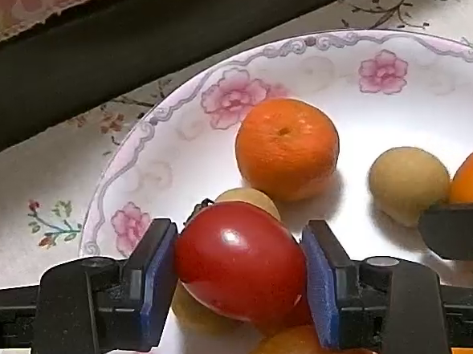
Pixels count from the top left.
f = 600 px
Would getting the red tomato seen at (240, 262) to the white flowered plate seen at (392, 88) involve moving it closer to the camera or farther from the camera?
Farther.

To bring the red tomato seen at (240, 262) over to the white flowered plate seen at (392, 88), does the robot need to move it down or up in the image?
Up.

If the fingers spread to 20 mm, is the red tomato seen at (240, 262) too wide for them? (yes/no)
Yes.

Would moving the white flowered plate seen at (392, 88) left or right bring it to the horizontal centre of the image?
Left.

